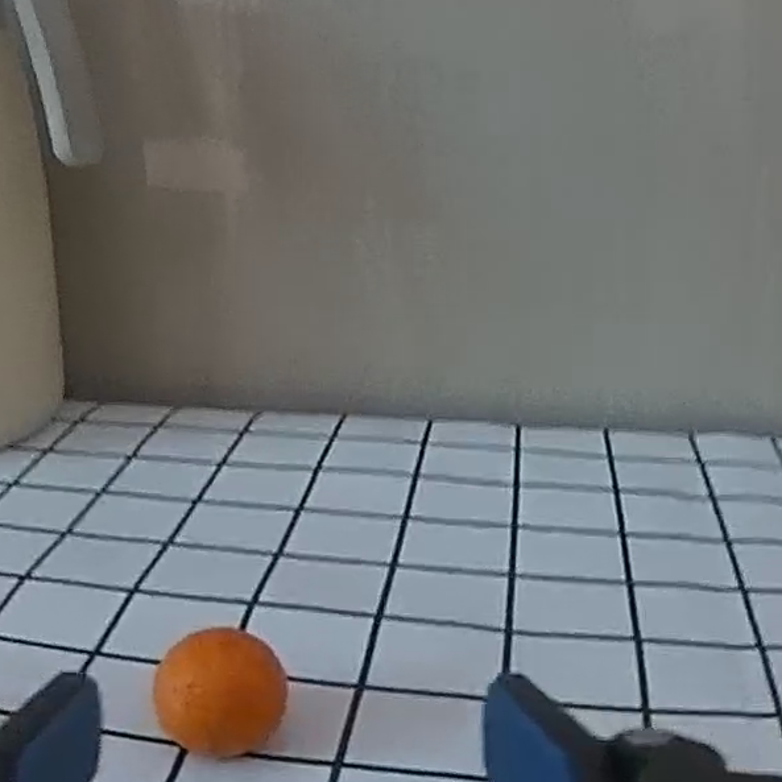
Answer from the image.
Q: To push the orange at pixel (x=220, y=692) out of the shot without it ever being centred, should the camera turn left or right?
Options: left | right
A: right
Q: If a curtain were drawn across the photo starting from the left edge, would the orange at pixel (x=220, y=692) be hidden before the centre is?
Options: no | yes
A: yes
